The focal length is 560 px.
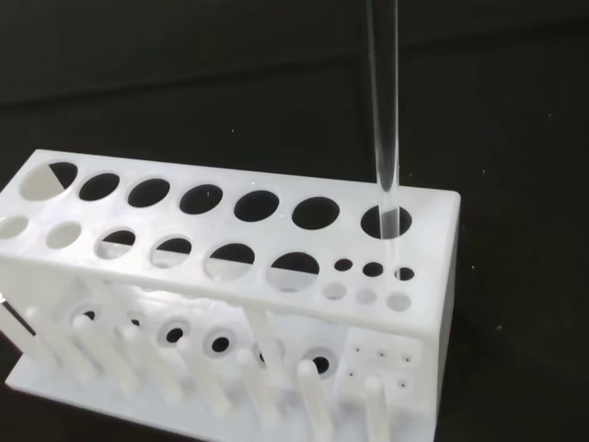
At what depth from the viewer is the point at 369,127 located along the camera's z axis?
415 mm

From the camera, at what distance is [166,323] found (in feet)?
1.062

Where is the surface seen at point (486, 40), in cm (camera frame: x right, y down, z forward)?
(15.4, -14.8, 46.1)

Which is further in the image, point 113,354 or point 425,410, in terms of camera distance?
point 113,354

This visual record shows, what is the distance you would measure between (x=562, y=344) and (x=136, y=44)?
45.1 centimetres

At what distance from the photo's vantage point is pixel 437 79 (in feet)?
1.437

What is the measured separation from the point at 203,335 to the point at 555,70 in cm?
32.0

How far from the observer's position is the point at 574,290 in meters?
0.303

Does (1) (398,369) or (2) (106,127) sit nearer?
(1) (398,369)

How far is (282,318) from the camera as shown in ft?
1.014

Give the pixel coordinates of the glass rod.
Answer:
(381,110)

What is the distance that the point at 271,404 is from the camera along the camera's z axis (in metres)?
0.259

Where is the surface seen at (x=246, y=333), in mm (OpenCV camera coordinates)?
(-28, 62, 311)

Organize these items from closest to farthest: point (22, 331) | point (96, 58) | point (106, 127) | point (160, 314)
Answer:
point (22, 331) < point (160, 314) < point (106, 127) < point (96, 58)

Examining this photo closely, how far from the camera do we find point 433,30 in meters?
0.482

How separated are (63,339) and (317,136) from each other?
225mm

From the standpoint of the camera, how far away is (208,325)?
1.045 feet

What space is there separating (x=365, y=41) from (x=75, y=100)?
259mm
